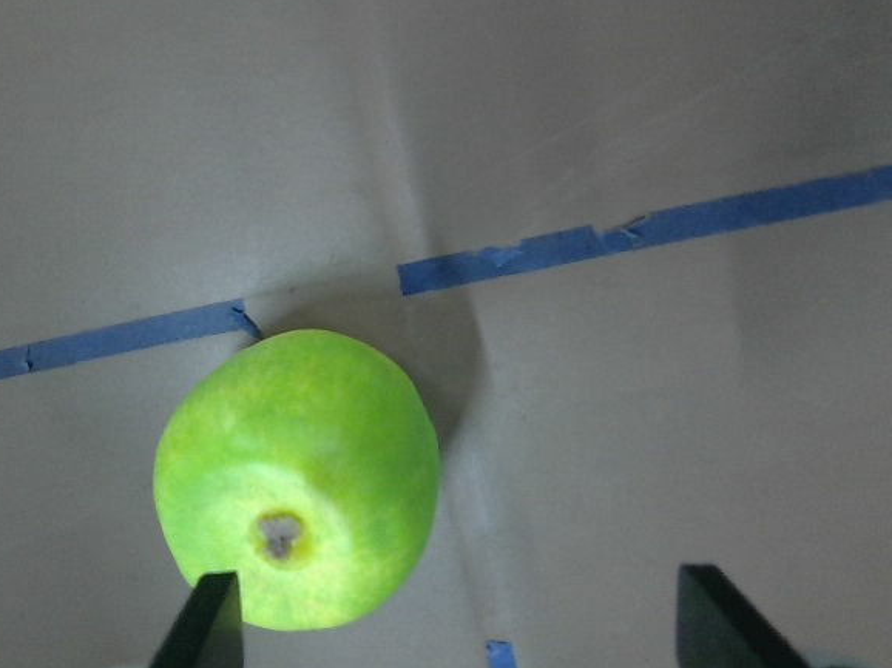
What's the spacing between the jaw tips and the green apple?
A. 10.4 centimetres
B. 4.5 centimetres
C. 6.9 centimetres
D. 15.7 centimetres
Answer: B. 4.5 centimetres
